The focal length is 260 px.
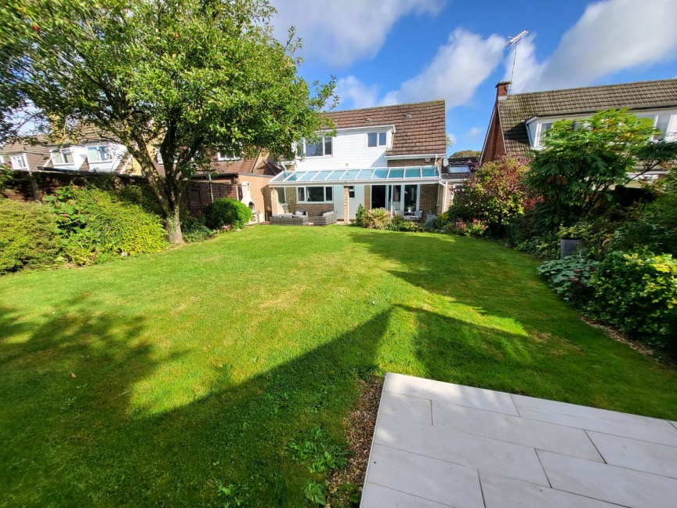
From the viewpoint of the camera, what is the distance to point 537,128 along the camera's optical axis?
14.7 meters

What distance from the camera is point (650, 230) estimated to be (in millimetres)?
4267

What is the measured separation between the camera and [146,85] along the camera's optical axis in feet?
18.6

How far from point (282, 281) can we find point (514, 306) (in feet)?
15.0

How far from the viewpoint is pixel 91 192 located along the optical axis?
7572mm

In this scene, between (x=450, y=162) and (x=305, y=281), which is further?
(x=450, y=162)

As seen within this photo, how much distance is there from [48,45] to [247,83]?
4091 mm

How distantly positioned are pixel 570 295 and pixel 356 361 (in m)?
4.28

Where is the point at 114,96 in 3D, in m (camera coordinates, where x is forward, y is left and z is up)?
(7.11, 6.18, 4.32)

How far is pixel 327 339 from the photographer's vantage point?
11.9 feet

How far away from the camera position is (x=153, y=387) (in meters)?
2.84

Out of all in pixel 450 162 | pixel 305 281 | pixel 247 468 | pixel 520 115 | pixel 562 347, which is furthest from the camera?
pixel 450 162

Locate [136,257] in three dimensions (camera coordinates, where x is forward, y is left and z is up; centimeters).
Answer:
(808, 631, -11)

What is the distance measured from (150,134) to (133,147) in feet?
2.23

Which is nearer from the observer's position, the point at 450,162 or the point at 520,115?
the point at 520,115

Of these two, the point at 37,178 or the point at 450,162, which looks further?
the point at 450,162

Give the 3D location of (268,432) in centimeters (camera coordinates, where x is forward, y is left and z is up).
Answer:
(229, 62, -158)

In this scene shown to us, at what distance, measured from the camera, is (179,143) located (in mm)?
8769

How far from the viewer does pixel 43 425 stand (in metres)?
2.38

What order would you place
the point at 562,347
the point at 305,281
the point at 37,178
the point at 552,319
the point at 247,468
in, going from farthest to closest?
the point at 37,178 > the point at 305,281 > the point at 552,319 > the point at 562,347 > the point at 247,468

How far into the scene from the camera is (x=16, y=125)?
7318 millimetres

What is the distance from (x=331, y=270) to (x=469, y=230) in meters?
7.43

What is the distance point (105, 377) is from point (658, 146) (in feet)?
39.1
